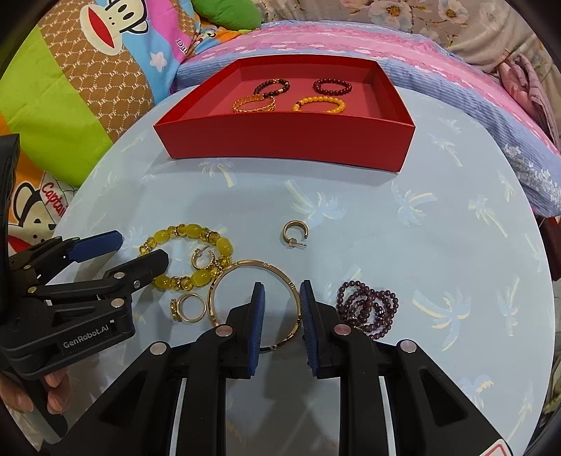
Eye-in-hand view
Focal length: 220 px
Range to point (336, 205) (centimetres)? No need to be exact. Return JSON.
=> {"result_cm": 16}
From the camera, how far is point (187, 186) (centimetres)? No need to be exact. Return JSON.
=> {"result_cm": 19}
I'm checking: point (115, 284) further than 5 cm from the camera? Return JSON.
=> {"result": true}
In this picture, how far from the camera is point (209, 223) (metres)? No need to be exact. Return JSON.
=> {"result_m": 0.16}
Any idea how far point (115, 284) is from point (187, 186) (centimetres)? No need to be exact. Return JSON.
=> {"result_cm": 12}
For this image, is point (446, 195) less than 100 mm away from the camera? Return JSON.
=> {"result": false}
